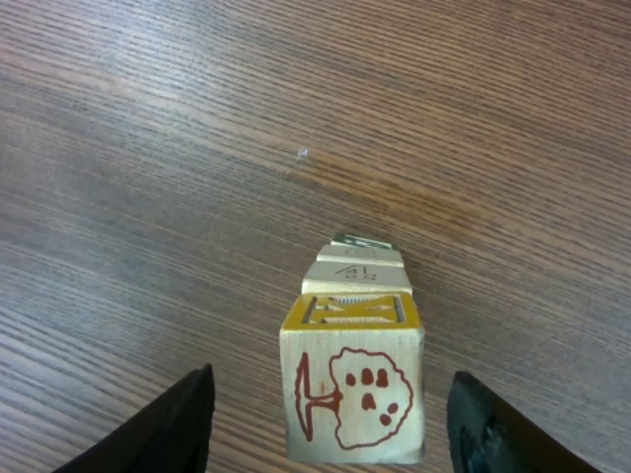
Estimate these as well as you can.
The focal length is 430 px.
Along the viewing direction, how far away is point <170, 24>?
0.204 m from the camera.

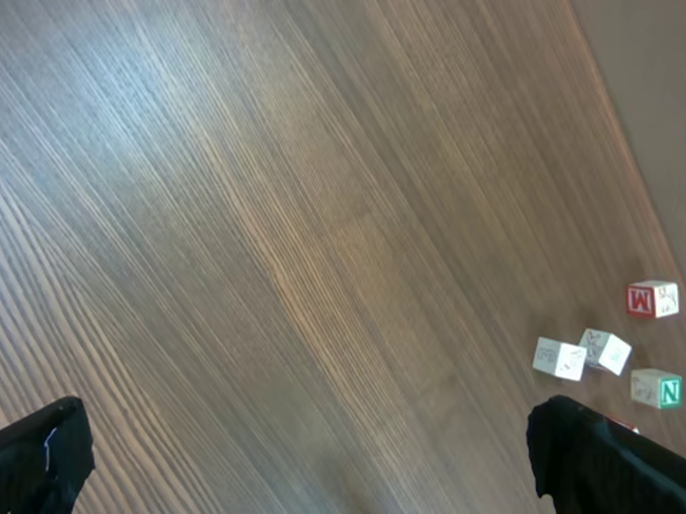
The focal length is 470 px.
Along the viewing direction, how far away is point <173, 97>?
0.333 m from the camera.

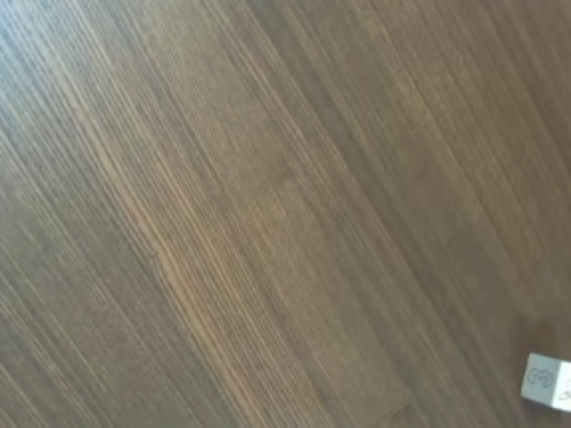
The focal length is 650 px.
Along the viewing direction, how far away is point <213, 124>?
0.370 m from the camera.

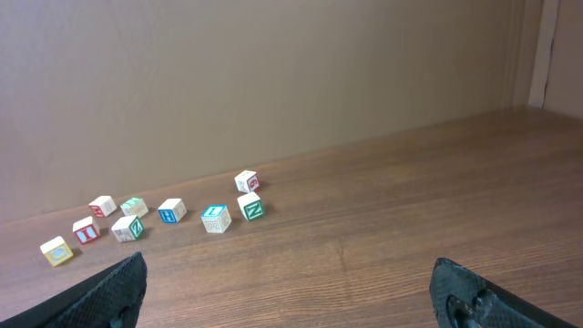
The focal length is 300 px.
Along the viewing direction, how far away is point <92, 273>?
0.421 m from the camera.

